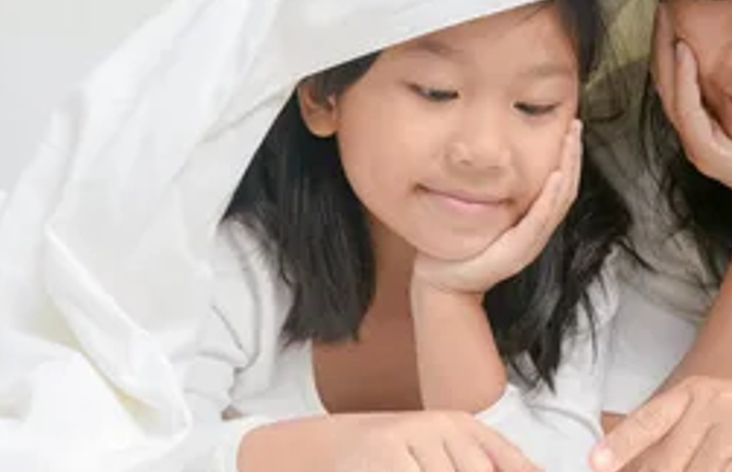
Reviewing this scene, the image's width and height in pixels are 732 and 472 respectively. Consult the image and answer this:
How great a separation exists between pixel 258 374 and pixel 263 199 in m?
0.13

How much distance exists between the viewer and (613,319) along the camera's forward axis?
1538mm

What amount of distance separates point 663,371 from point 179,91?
471 millimetres

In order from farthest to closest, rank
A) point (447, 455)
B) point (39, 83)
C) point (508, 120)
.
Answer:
point (39, 83) > point (508, 120) > point (447, 455)

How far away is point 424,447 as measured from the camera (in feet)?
3.79

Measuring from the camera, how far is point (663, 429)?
116 cm

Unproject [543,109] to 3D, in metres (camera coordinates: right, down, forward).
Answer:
(0.12, -0.09, 1.39)

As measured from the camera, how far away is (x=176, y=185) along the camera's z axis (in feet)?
4.24

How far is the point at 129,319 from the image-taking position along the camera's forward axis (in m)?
1.27

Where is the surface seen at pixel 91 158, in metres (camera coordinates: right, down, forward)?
(-0.18, -0.05, 1.30)

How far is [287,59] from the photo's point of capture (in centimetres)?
130

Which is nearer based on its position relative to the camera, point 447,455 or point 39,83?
point 447,455

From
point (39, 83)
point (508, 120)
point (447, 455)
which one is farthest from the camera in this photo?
point (39, 83)

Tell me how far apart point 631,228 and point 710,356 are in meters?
0.15

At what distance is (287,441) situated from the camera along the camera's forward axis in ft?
4.16

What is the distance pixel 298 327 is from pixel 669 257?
31 centimetres

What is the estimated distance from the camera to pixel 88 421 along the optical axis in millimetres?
1173

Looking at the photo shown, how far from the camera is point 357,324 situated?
1.51m

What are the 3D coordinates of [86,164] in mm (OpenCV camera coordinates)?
(-179, -46, 1294)

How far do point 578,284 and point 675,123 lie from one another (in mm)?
143

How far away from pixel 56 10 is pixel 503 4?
43.2 inches

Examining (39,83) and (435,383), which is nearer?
(435,383)
